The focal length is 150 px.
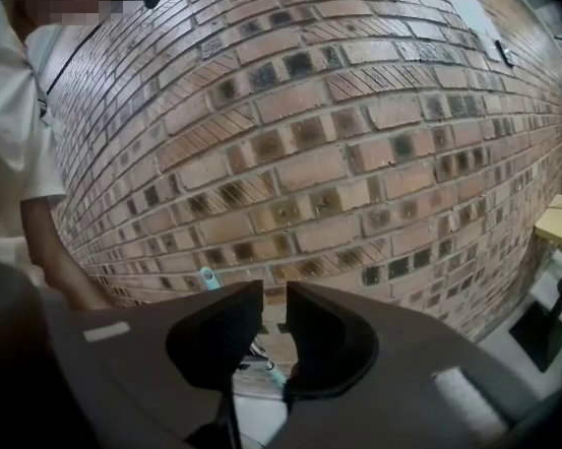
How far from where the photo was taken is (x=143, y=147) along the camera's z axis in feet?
0.835

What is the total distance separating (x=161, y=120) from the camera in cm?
23.0

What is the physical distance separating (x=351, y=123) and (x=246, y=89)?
0.615 ft

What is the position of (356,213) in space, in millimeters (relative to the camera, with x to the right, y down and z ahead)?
(133, -17, 255)

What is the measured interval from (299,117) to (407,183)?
222 millimetres

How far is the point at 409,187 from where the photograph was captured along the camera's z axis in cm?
22.7

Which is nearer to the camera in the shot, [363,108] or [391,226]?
[363,108]

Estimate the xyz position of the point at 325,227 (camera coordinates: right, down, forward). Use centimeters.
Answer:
(8.0, 0.5, 27.0)

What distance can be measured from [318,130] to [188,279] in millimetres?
454

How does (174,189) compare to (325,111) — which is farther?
(174,189)

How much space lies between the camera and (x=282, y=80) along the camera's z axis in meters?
0.191

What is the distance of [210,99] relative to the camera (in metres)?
0.210

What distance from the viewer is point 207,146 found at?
243 mm

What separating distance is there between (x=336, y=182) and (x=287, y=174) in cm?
8.5

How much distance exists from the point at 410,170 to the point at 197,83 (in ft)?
1.412

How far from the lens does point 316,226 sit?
0.271 metres

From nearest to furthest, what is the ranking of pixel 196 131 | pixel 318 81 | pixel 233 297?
1. pixel 233 297
2. pixel 318 81
3. pixel 196 131

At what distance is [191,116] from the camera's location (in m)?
0.224

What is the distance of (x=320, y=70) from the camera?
0.177m

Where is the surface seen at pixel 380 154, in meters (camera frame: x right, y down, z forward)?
(0.169, -0.112, 0.216)

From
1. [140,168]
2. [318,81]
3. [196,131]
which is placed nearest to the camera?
[318,81]

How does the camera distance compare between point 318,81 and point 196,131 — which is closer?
point 318,81

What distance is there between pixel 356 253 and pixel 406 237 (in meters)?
0.108
